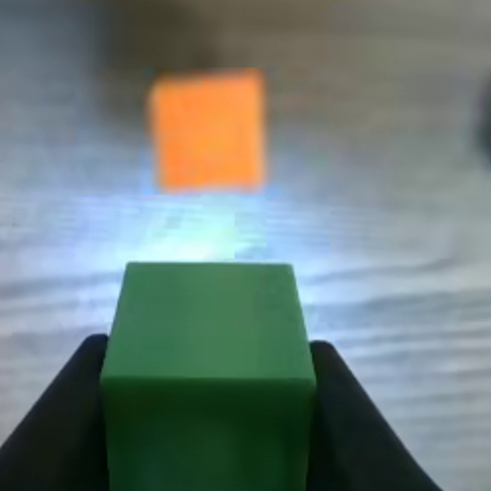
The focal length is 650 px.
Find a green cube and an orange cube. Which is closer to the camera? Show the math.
Green cube: pixel (209, 386), depth ≈ 8.0 cm
Orange cube: pixel (209, 104), depth ≈ 16.9 cm
Depths: 8.0 < 16.9
Closer to the camera: green cube
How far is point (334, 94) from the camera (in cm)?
23.1
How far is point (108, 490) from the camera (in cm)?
8.5
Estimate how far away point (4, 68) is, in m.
0.232
